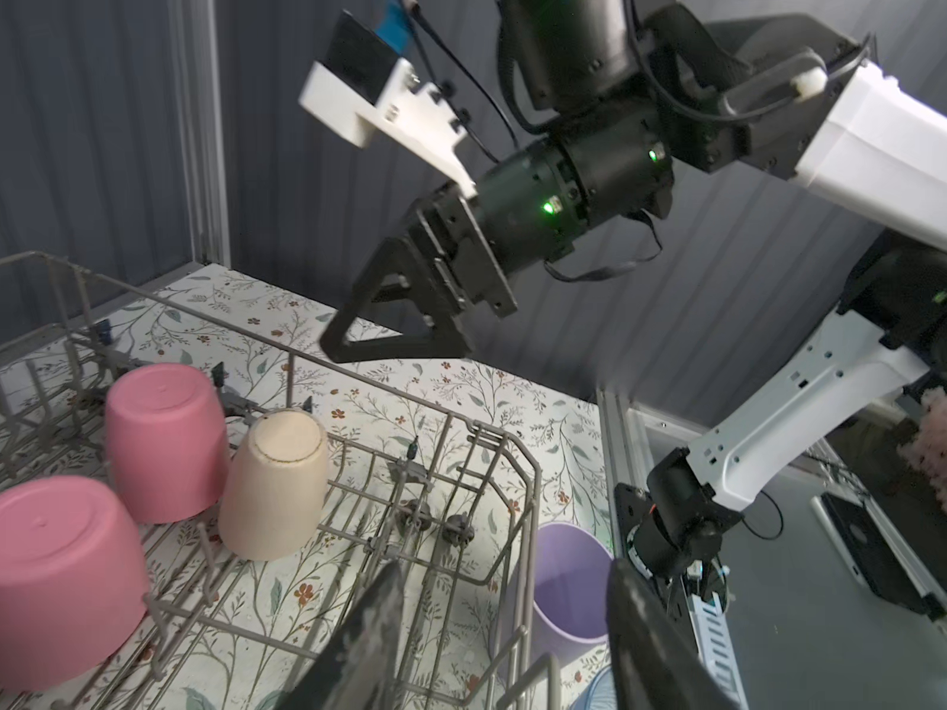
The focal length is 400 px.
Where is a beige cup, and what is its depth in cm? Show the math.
Pixel: (276, 479)
Opposite edges: (260, 560), (291, 408)
Size in the image = √((291 − 260)² + (560 − 408)²) = 155 px
Real size ≈ 12.0 cm
Depth = focal length × real size / size in the image = 400 × 12.0 / 155 = 31.0 cm
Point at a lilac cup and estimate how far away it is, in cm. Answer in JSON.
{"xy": [572, 558], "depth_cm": 35.5}
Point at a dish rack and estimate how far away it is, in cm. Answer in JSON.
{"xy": [39, 437], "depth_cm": 37.6}
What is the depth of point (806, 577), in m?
0.560
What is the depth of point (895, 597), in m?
0.557
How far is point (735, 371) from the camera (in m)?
0.703
